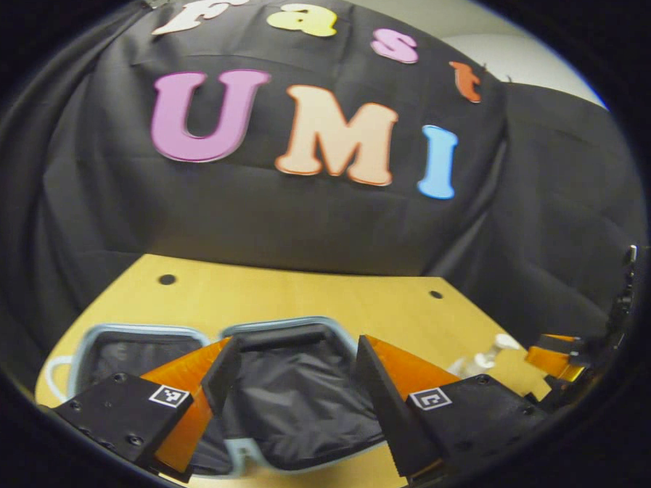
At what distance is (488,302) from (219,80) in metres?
1.213

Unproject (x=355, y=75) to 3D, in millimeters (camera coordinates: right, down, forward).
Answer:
(105, -565, 510)

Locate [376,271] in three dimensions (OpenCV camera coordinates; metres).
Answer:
(0.177, 0.107, 0.785)

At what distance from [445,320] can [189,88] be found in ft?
3.289

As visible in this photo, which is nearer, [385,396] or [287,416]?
[385,396]

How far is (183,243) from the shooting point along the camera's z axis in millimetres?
596

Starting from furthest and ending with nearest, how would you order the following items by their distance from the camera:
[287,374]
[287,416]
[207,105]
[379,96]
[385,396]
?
[379,96]
[207,105]
[287,374]
[287,416]
[385,396]

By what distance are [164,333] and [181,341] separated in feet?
0.103

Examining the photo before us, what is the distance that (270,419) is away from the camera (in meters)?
0.224

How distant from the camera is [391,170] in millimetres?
646

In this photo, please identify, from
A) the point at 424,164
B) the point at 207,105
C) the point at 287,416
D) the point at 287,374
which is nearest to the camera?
the point at 287,416

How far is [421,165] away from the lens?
2.185 ft

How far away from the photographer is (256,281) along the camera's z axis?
606 mm

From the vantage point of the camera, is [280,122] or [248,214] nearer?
[280,122]

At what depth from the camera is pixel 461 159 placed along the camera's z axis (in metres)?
0.704

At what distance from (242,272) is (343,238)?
320 millimetres

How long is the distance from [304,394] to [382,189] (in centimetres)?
61.7

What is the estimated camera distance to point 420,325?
53.9 centimetres

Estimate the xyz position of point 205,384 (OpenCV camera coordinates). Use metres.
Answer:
(-0.053, 0.074, 0.077)

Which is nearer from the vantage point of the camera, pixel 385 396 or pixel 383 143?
pixel 385 396

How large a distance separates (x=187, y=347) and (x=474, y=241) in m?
1.008

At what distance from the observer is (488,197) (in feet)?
2.528

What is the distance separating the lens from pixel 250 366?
31.4cm
